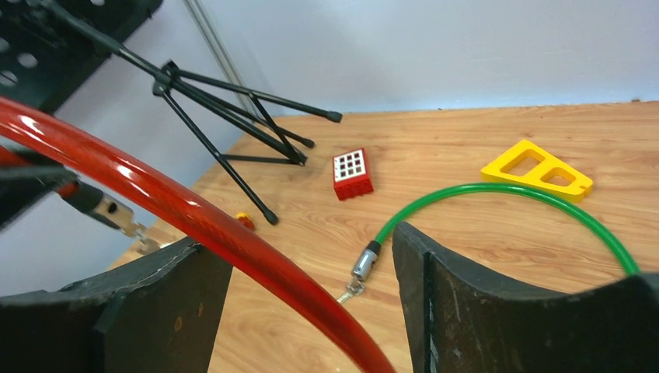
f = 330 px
Please say if the yellow triangle at (552, 167) is on the left or right of the tool.
right
The yellow triangle at (552, 167): how far in front of the fingers, along the direction the hand points? (in m) No need to be exact.
0.23 m
